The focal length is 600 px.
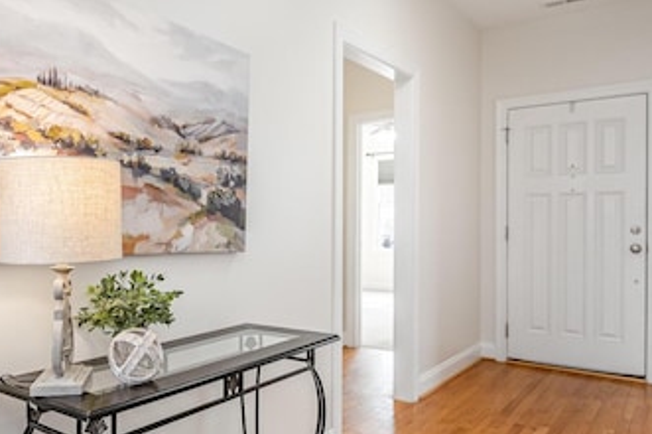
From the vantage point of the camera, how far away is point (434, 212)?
4229 mm

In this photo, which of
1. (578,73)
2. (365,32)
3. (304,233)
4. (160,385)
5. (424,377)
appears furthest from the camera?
(578,73)

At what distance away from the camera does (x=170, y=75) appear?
1916mm

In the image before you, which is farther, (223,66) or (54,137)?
(223,66)

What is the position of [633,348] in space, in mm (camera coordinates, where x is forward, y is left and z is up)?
(4698, -2085, -904)

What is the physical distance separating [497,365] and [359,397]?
1467mm

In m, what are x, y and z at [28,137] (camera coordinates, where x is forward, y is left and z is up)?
(1.45, 0.77, 0.21)

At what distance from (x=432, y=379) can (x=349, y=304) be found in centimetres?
136

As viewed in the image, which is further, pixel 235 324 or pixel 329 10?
pixel 329 10

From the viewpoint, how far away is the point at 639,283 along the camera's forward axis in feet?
15.3

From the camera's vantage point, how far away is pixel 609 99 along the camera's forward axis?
4.74 m

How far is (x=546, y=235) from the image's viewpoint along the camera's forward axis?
4.95 metres

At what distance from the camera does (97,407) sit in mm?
1245

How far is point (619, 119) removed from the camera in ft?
15.4

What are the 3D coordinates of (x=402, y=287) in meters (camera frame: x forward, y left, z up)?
(3.92, -0.45, -0.43)

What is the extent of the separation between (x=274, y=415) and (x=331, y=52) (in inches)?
66.8

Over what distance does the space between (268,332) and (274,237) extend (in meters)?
0.50

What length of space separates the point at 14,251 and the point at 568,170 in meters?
4.40

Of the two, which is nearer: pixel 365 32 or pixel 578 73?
pixel 365 32

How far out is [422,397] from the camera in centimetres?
398

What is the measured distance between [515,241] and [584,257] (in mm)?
478

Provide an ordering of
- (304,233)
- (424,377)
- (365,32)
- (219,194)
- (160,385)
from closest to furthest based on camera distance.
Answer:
(160,385), (219,194), (304,233), (365,32), (424,377)

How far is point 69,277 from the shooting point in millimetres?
1487
